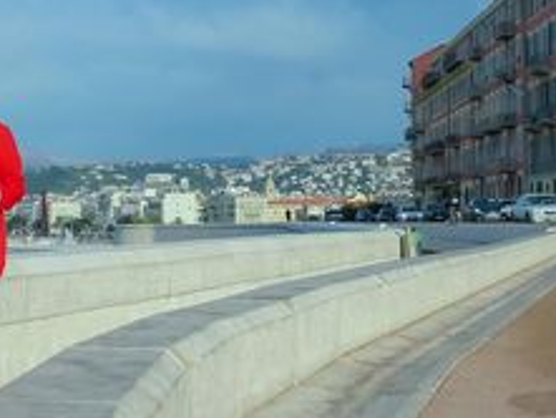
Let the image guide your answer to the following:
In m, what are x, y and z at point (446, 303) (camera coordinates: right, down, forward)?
(1.89, 1.06, 14.65)

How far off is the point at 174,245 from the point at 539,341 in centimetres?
351

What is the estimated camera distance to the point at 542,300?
15609 millimetres

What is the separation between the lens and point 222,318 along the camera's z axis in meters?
6.36

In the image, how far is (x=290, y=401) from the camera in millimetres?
7265

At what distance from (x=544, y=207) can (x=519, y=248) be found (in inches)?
1290

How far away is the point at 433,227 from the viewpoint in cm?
3348

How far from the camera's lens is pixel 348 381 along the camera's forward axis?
326 inches

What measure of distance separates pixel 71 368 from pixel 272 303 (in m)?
2.71

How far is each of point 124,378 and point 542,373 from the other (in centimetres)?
515

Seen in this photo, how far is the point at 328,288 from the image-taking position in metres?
8.92

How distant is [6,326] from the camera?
7536 millimetres

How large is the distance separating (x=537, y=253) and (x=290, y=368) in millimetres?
17517

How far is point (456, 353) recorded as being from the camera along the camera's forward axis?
9.95 m

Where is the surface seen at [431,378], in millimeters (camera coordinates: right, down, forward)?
(981, 1097, 8387)

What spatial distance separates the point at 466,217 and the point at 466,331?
6280 cm

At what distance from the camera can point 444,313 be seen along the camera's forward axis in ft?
45.8

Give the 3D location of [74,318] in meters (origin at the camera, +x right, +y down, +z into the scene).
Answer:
(-1.41, 0.76, 8.60)
